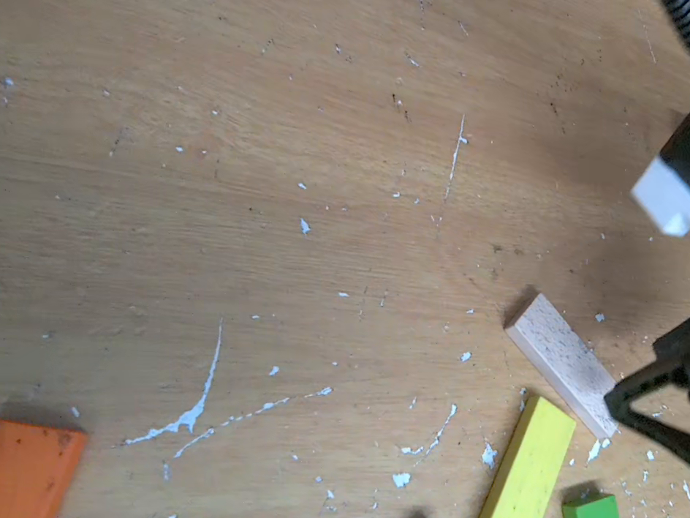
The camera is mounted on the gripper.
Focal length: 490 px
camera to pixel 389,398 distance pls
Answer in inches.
Somewhere near 10.1 inches.
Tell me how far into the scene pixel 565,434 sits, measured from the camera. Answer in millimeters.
I'd say 253 millimeters.
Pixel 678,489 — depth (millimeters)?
Looks like 270 millimeters.
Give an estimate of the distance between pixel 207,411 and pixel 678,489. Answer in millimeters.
Around 286 millimeters, point to point.
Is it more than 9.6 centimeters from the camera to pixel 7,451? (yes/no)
Yes.
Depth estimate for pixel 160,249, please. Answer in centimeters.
25.9 centimeters, roughly.
